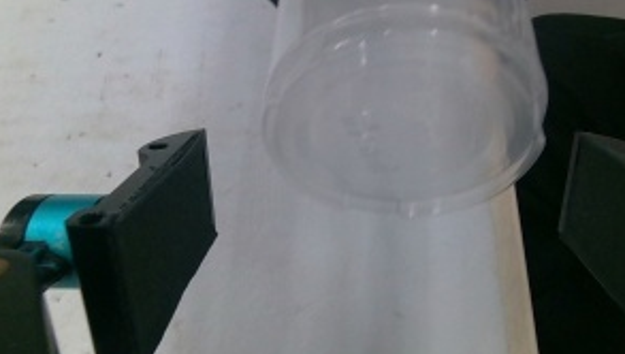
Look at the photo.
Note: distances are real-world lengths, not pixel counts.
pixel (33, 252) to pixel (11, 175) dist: 186 mm
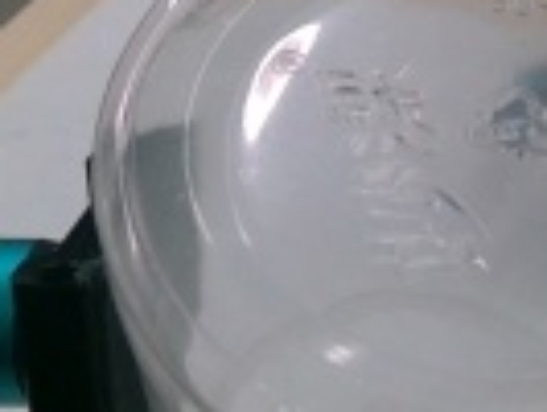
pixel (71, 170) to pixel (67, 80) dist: 95 mm
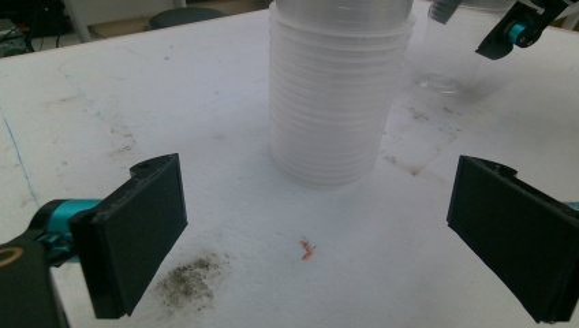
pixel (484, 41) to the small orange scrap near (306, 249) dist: 214 mm
